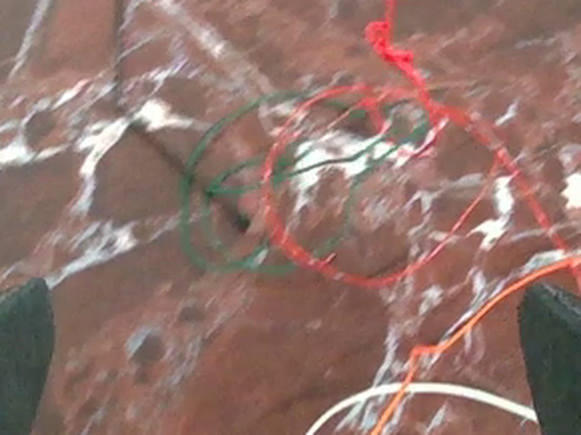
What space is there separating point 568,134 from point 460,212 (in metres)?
0.07

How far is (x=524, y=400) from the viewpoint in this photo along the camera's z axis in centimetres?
34.6

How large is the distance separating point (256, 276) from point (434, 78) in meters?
0.15

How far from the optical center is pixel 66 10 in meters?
0.47

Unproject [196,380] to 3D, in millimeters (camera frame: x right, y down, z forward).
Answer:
(-43, 75, 360)

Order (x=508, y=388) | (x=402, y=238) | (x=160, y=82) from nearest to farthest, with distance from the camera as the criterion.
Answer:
(x=508, y=388) < (x=402, y=238) < (x=160, y=82)

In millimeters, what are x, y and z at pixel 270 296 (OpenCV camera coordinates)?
(-10, 38, 377)

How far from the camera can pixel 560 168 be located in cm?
39.9

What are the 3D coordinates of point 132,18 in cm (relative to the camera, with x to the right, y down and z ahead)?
(-9.5, -11.9, 46.5)

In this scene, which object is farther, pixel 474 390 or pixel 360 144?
pixel 360 144

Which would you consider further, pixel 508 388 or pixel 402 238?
pixel 402 238

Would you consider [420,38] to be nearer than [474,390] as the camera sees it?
No

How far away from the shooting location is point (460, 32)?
1.459ft

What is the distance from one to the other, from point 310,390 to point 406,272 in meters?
0.07

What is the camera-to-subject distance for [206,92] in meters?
0.44

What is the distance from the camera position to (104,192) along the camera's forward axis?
1.347 feet

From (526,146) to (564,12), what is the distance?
3.80 inches

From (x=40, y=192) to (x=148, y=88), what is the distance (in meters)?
0.08

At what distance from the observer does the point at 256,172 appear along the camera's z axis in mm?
410

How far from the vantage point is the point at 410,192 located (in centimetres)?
39.9

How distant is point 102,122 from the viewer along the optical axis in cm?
43.1

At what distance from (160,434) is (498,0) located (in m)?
0.30

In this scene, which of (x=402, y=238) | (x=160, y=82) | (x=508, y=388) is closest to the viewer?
(x=508, y=388)
